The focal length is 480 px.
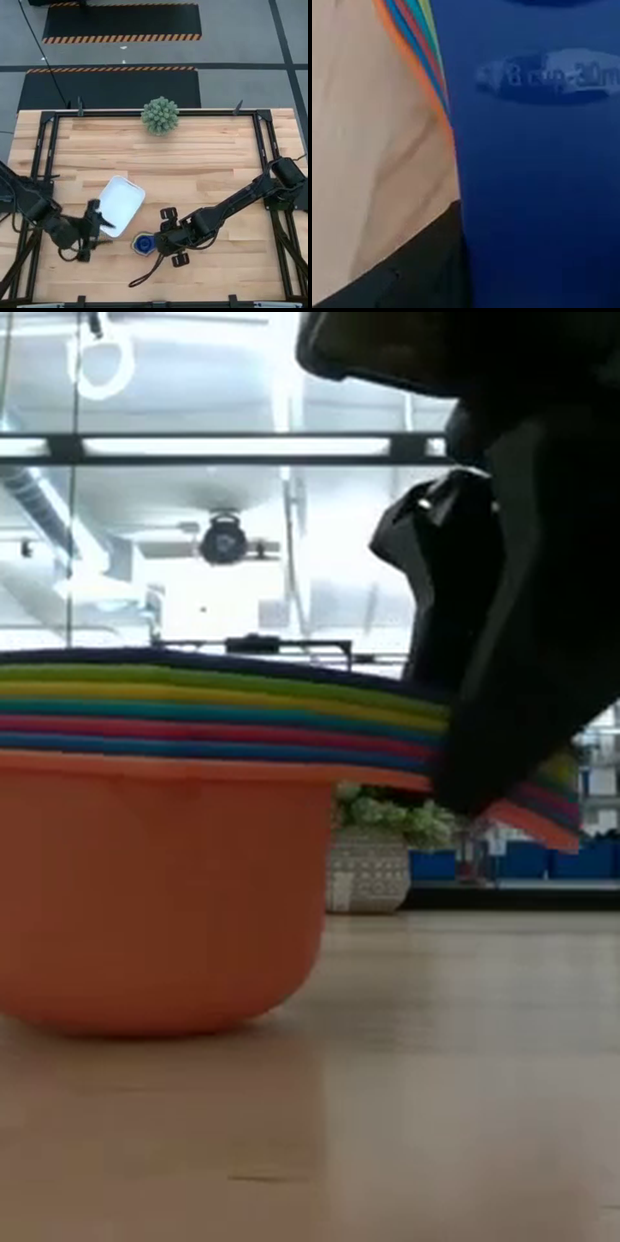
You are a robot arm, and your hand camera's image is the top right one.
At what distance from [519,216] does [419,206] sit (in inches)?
2.91

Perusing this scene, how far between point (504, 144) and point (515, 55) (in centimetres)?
1.5

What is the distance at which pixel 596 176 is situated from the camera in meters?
0.08

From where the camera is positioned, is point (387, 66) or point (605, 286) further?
point (387, 66)

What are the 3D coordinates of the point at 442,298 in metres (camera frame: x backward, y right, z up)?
(-0.072, -0.003, -0.021)

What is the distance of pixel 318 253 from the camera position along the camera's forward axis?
0.15 m

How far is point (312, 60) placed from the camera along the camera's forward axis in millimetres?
155

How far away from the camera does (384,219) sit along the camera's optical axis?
15.2cm

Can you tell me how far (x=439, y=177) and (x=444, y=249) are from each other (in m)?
0.07

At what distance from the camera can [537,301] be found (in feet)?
0.29

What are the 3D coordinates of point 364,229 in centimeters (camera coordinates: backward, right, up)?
(-15.1, -3.0, -2.3)

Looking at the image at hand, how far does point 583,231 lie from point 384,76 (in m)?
0.09

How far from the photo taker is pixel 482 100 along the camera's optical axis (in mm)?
78

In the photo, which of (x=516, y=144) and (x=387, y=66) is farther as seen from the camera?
(x=387, y=66)

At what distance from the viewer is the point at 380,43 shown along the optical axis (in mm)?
156

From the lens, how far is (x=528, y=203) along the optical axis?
3.24 inches

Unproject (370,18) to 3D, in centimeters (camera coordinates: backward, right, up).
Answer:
(-15.7, -3.0, 4.4)

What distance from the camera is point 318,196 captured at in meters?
0.15

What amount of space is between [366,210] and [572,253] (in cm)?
8.4
